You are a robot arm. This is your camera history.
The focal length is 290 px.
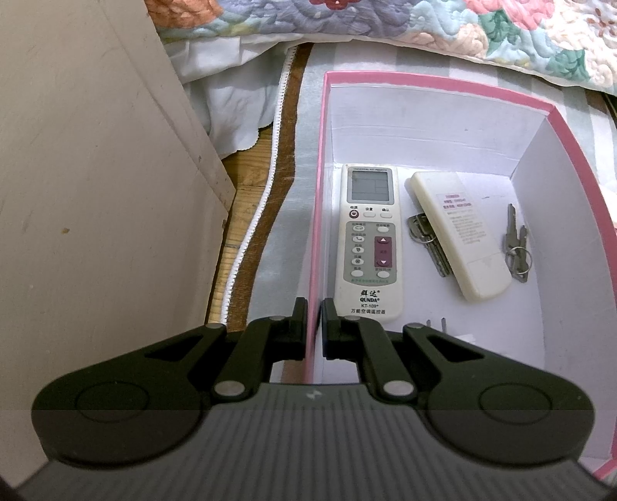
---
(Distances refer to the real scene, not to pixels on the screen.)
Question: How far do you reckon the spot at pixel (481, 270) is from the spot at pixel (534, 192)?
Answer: 10.6 cm

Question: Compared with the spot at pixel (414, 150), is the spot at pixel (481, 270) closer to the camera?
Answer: yes

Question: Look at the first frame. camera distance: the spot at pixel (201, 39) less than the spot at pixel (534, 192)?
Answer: yes

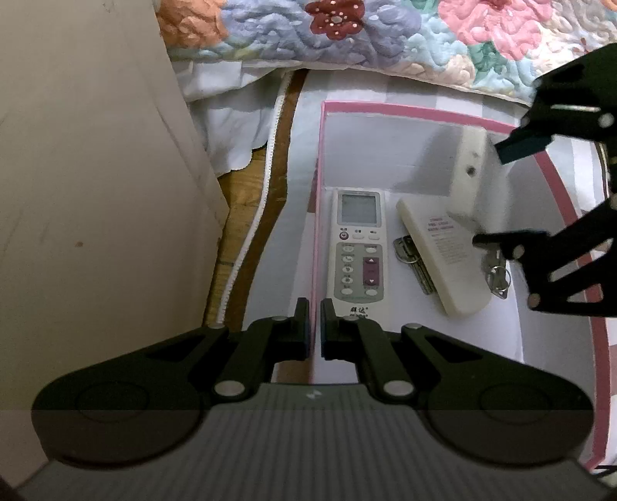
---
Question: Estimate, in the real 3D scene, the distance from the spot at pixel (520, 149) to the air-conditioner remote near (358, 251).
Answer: 15.2 cm

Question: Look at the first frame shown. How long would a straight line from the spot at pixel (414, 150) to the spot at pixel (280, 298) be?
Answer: 17.5 cm

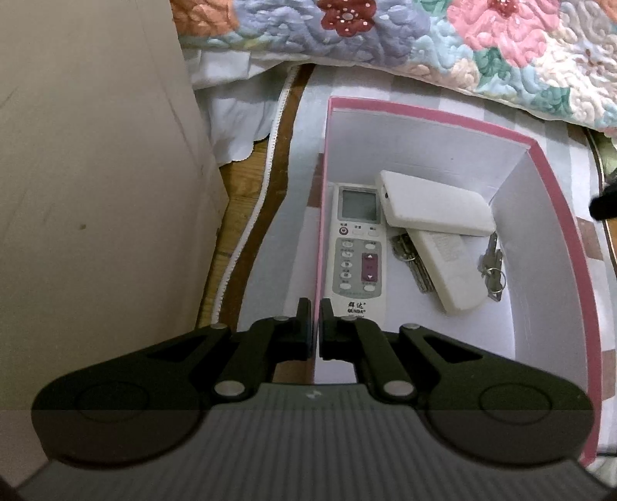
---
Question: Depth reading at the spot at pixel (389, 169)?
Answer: 26.9 cm

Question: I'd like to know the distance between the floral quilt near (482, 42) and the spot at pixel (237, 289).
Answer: 35.3 cm

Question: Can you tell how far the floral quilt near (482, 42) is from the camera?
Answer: 21.3 cm

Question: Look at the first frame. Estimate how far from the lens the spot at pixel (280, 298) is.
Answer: 22.5 cm

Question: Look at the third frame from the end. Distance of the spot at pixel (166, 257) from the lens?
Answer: 17.1 cm

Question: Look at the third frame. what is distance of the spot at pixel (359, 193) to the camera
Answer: 27.3 cm

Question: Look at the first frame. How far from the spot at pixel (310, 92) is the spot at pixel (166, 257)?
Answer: 21.3 cm

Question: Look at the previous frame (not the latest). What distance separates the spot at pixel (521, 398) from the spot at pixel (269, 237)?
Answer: 24.4 cm

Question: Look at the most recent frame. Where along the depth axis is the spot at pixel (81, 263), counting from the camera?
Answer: 9.5 cm

